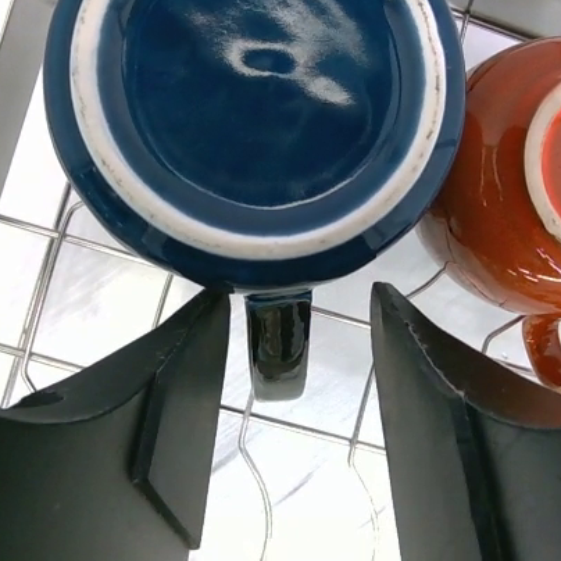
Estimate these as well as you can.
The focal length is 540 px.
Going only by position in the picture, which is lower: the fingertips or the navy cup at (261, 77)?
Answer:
The fingertips are lower in the picture.
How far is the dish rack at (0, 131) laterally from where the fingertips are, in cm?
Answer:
Seen from the wrist camera, the dish rack at (0, 131) is offset from the fingertips by 10.2 cm left.
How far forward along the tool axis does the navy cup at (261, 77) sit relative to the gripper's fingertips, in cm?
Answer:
The approach-axis offset between the TCP and the navy cup at (261, 77) is 1.8 cm.
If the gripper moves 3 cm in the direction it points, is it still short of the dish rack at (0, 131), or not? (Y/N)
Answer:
Y.
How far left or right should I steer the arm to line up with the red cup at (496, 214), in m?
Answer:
Measured sideways from the fingers, the position of the red cup at (496, 214) is 0.050 m right.
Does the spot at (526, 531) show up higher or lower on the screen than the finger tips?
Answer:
The spot at (526, 531) is lower in the image.
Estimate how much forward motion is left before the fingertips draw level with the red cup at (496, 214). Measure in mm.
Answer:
Projected onto the approach axis, the distance from the fingertips to the red cup at (496, 214) comes to 10 mm.
